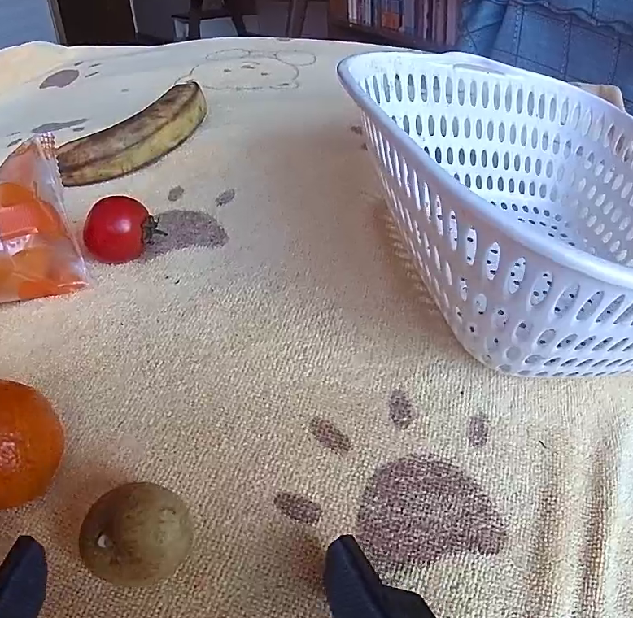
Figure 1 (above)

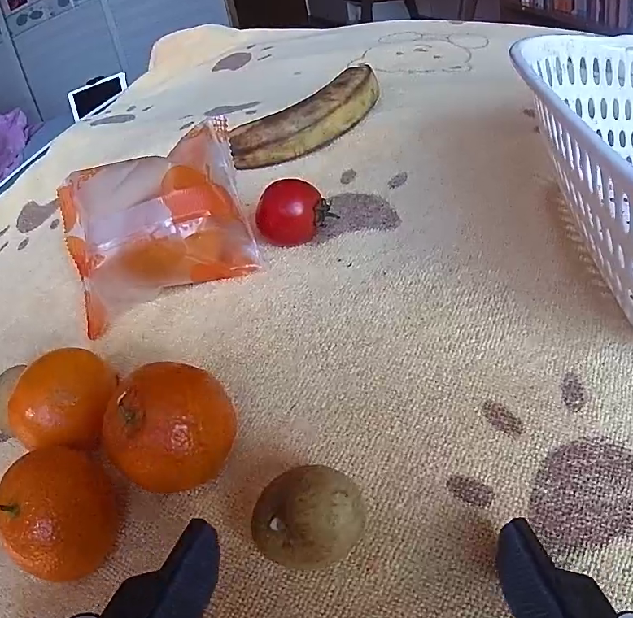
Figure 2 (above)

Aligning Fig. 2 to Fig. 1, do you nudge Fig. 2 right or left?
left
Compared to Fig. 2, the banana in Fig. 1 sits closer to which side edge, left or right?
left
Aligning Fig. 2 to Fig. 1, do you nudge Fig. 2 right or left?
left
